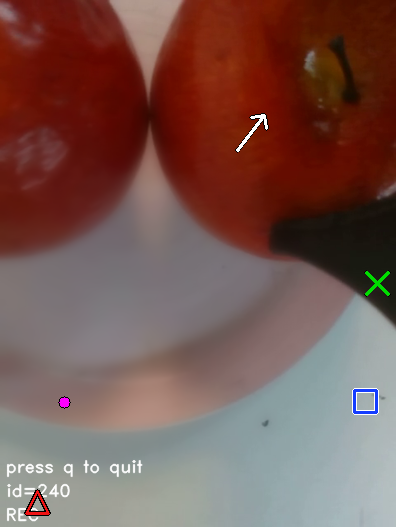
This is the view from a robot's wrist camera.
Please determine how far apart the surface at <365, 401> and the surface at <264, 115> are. roughly 16.5 cm
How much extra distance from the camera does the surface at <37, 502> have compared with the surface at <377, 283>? roughly 13.2 cm
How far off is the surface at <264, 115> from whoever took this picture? roughly 9.6 cm
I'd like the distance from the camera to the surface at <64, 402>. roughly 18.0 cm
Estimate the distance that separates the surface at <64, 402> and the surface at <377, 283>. roughly 14.2 cm
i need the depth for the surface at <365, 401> roughly 22.2 cm
